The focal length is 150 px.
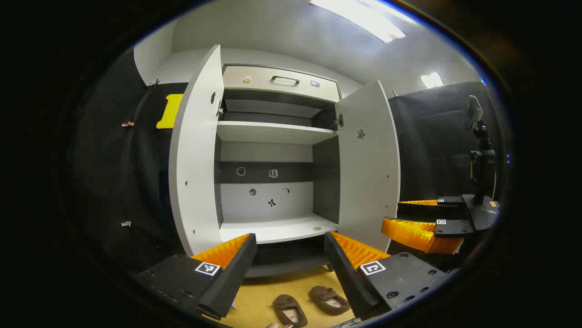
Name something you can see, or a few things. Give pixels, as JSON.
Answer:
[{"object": "tan floor", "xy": [263, 300]}]

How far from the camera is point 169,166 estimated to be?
15.4 centimetres

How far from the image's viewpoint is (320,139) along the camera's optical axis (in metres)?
0.66

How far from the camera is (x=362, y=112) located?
0.41 m

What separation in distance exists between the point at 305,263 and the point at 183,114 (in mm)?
698

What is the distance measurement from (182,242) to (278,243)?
2.151ft

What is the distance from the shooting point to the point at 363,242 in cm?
37.7

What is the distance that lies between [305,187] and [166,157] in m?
0.82

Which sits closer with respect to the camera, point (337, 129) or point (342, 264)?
point (342, 264)

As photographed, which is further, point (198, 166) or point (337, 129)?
point (337, 129)

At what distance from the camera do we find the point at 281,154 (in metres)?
0.74

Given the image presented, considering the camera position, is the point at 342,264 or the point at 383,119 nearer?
the point at 342,264

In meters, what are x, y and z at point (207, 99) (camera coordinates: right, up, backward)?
(-0.190, 0.177, -0.263)

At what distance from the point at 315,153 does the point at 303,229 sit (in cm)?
43.3

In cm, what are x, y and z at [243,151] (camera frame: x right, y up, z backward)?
(-22.3, 8.3, -67.8)

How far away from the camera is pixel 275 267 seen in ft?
1.54

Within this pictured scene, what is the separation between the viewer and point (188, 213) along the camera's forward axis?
18.7 centimetres

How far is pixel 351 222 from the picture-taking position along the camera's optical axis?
1.475 ft
